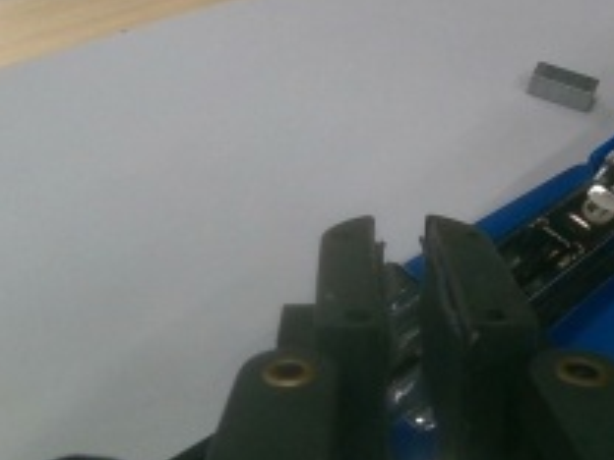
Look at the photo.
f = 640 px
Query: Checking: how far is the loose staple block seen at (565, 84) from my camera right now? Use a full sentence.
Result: From the viewpoint of this photo, the loose staple block seen at (565, 84) is 9.1 inches away.
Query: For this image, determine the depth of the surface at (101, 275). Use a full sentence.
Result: Measured from the camera, the surface at (101, 275) is 6.7 inches away.
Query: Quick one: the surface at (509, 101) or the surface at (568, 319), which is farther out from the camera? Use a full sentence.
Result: Of the pair the surface at (568, 319) and the surface at (509, 101), the one farther out is the surface at (509, 101).
